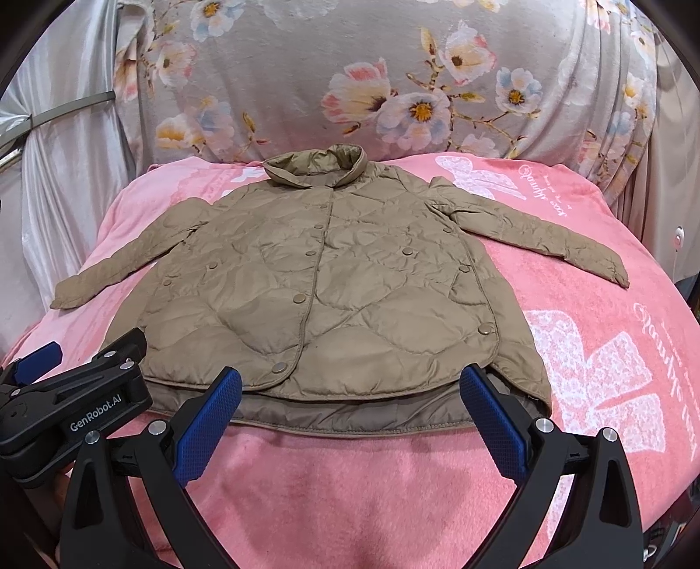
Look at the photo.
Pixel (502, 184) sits 23.4 inches from the camera.
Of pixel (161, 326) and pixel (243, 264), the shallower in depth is pixel (161, 326).
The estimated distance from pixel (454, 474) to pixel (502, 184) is 27.0 inches.
